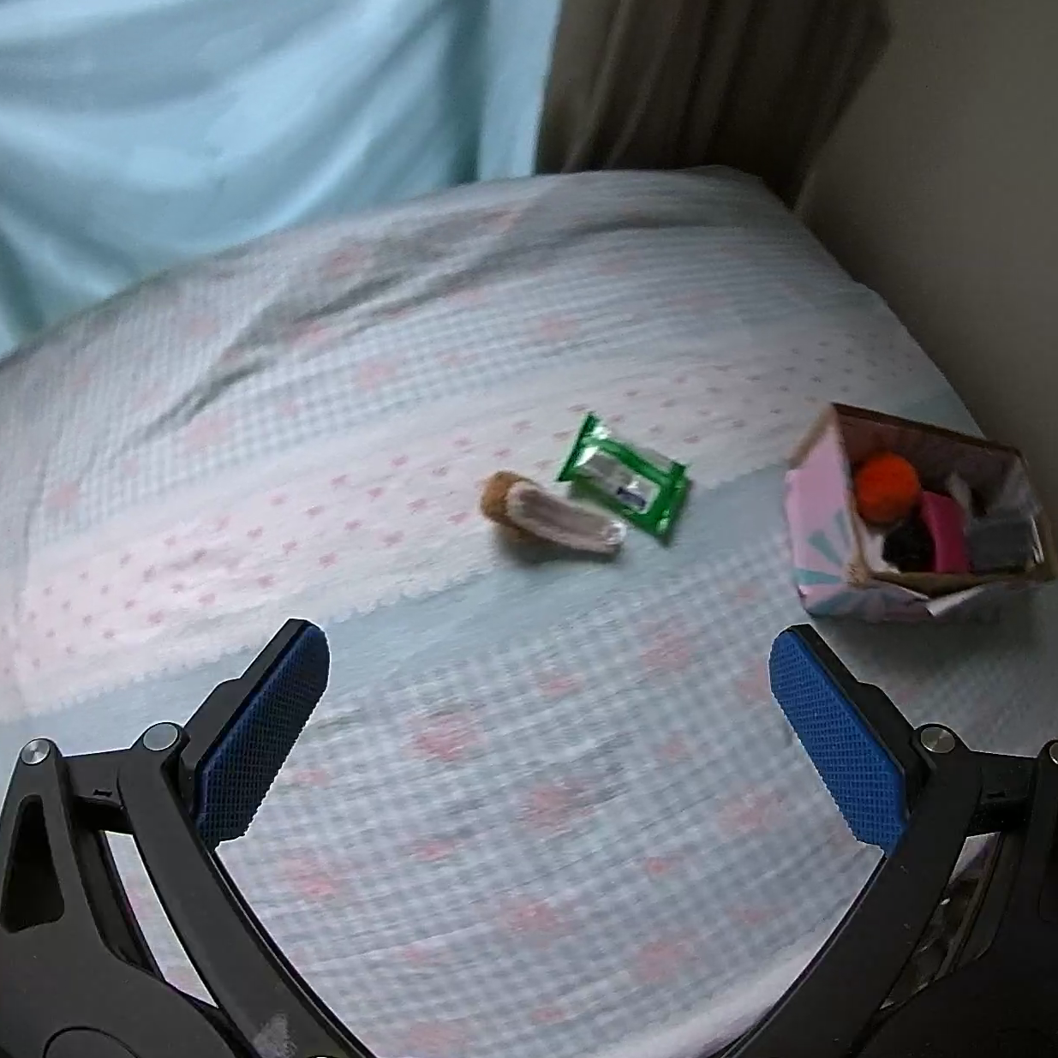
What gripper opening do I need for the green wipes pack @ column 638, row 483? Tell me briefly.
Something like 6.4 cm.
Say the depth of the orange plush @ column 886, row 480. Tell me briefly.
About 46.8 cm from the camera.
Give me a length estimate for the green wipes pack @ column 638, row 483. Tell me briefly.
About 11.6 cm.
